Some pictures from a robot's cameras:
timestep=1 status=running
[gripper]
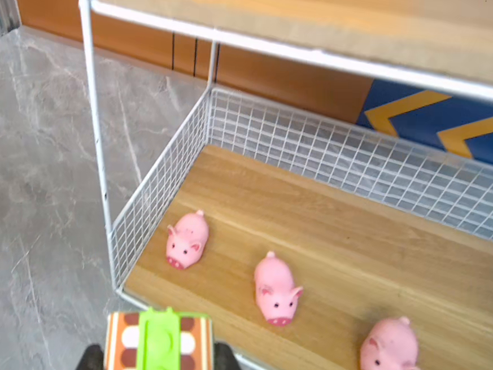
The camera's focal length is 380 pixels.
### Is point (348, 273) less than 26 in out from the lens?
yes

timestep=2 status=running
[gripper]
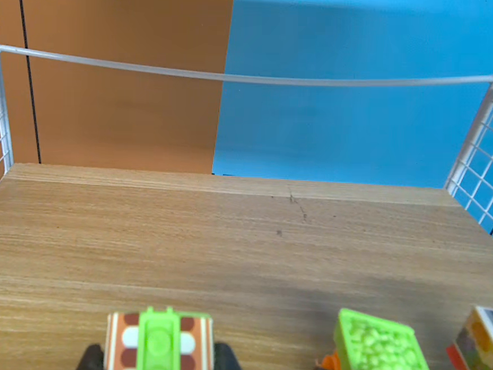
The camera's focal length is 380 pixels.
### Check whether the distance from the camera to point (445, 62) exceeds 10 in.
yes

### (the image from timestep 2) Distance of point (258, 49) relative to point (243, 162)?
4.7 in

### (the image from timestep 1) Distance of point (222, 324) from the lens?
12.3 in

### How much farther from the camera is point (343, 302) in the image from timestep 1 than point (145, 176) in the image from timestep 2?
3.9 in

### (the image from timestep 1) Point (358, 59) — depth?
5.5 in

